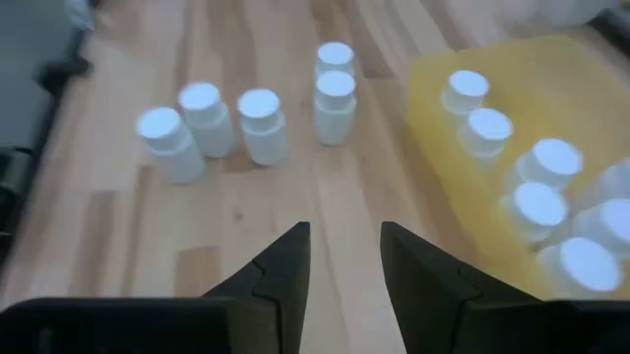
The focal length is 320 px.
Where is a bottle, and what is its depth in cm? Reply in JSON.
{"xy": [167, 136], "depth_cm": 26.3}
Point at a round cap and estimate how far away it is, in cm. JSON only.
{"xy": [592, 266], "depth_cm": 19.7}
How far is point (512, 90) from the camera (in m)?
0.381
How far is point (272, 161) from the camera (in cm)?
32.5
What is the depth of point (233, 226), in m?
0.294
